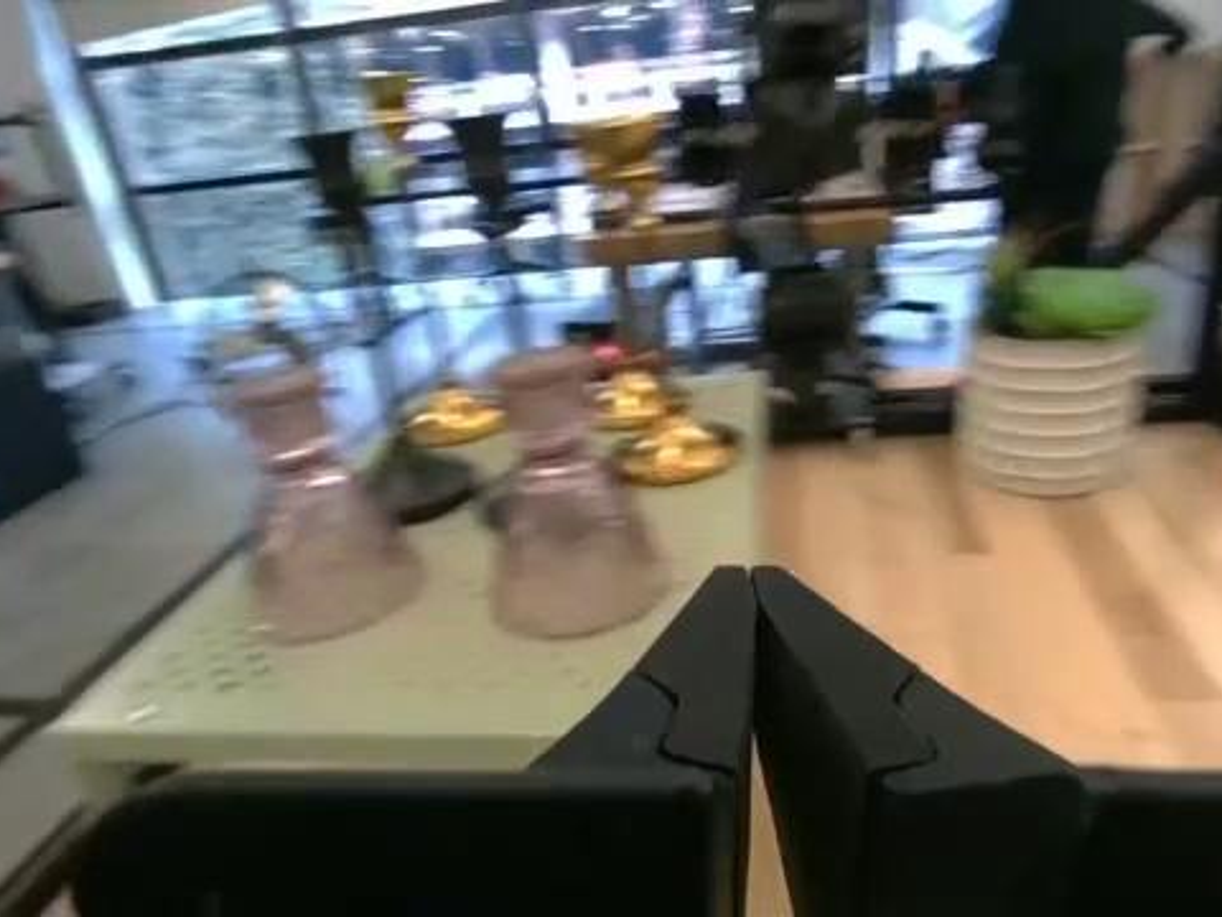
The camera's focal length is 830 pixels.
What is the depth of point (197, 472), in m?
3.257
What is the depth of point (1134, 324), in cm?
59.1
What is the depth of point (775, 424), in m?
0.798
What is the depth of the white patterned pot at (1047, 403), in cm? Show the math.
Actual span ≈ 12.2 cm
Opposite edges: (1051, 342), (1051, 495)
Apparent span = 495 - 342 = 153 px
Depth = focal length * actual span / apparent span = 830 * 12.2 / 153 = 66.2 cm
